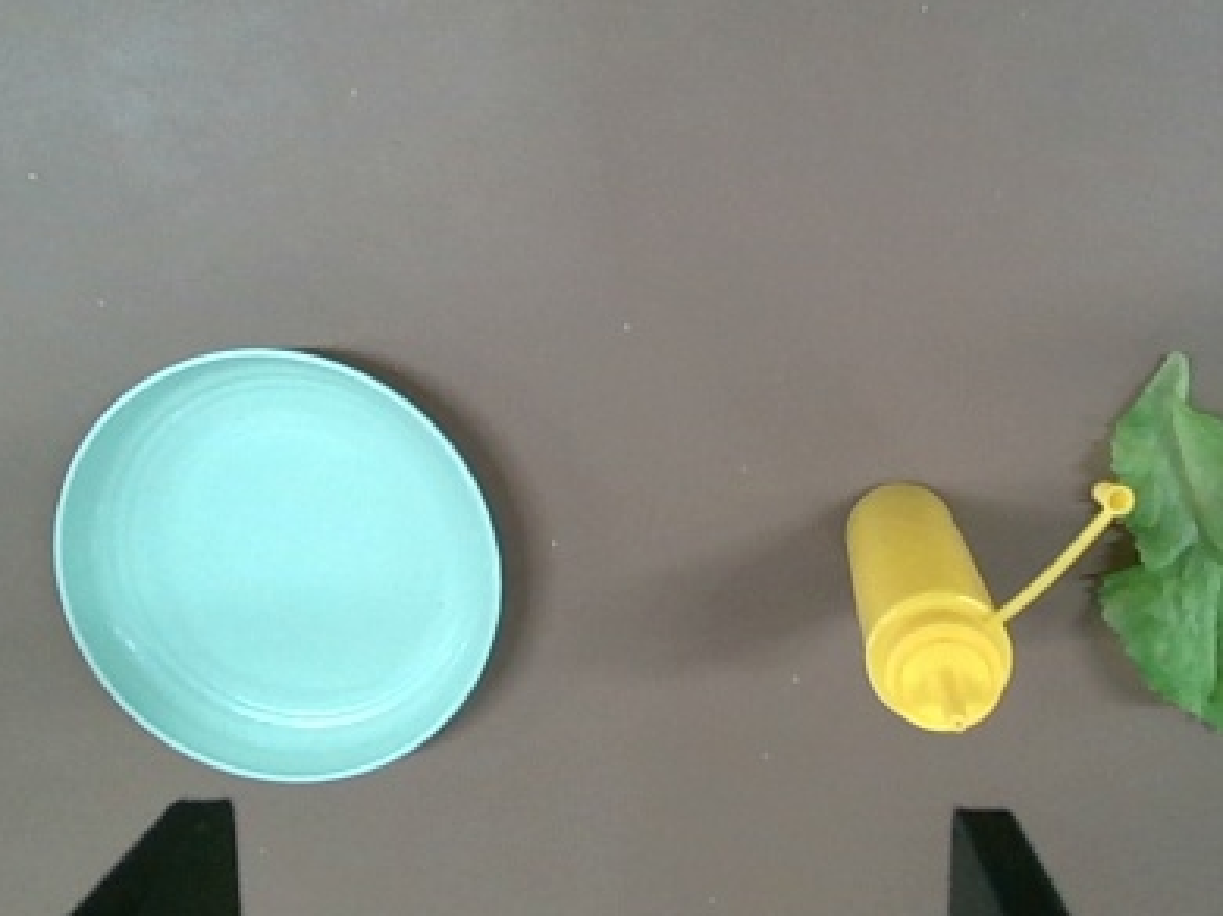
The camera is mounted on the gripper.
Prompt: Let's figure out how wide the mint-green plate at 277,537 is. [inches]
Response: My estimate is 7.8 in.

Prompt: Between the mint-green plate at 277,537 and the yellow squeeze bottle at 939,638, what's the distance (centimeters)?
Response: I'd say 30.6 cm.

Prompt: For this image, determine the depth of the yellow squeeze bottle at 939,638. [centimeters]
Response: Somewhere near 38.6 cm.

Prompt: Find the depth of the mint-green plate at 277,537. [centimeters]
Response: Maybe 54.2 cm.

